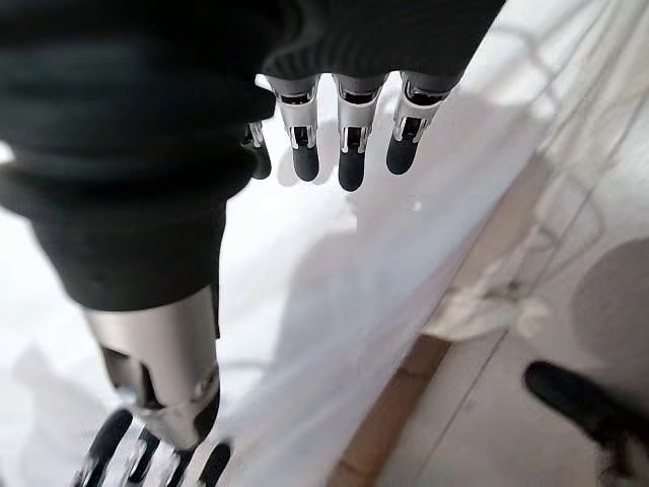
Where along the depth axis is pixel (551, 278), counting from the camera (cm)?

That's 56.7 centimetres.

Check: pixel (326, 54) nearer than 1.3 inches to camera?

no

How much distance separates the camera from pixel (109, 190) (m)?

0.053 metres, roughly.

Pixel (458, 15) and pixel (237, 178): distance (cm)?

It's about 6.2 centimetres.

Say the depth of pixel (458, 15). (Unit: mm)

Approximately 72 millimetres.

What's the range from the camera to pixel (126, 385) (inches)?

3.4 inches, roughly.

